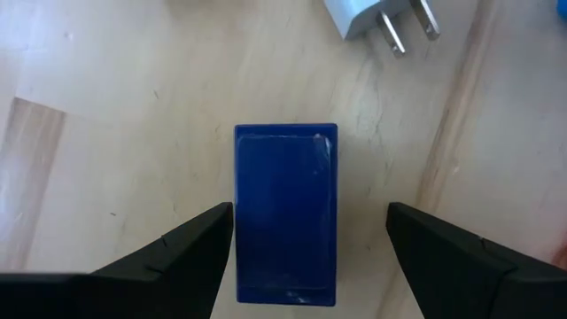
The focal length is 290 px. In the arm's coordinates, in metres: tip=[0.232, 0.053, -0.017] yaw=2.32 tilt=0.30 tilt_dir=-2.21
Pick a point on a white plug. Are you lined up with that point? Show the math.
White plug: at (368, 18)
Where the gripper would land: (312, 212)
Error right in the image ≈ 0.017 m
Error up in the image ≈ 0.066 m
Image right, in the arm's axes = (cos(yaw), sin(yaw)) = (cos(2.32), sin(2.32)) = (-0.681, 0.732)
Image up, in the arm's axes = (-sin(yaw), cos(yaw)) = (-0.732, -0.681)
Move = error right · image right + error up · image up = 0.017 · (-0.681, 0.732) + 0.066 · (-0.732, -0.681) = (-0.060, -0.033) m
Goal = tip + move = (0.232, 0.053) + (-0.060, -0.033) = (0.172, 0.020) m
Distance to move = √((-0.060)² + (-0.033)²) = 0.068 m
Lined up (within 0.02 m)? 0.068 ≥ 0.02, so no
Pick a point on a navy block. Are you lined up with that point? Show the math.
Navy block: at (285, 213)
Where the gripper would land: (312, 212)
Error right in the image ≈ -0.009 m
Error up in the image ≈ 0.004 m
Image right, in the arm's axes = (cos(yaw), sin(yaw)) = (cos(2.32), sin(2.32)) = (-0.681, 0.732)
Image up, in the arm's axes = (-sin(yaw), cos(yaw)) = (-0.732, -0.681)
Move = error right · image right + error up · image up = -0.009 · (-0.681, 0.732) + 0.004 · (-0.732, -0.681) = (0.003, -0.009) m
Goal = tip + move = (0.232, 0.053) + (0.003, -0.009) = (0.235, 0.044) m
Distance to move = √(0.003² + (-0.009)²) = 0.009 m
Lined up (within 0.02 m)? 0.009 < 0.02, so yes
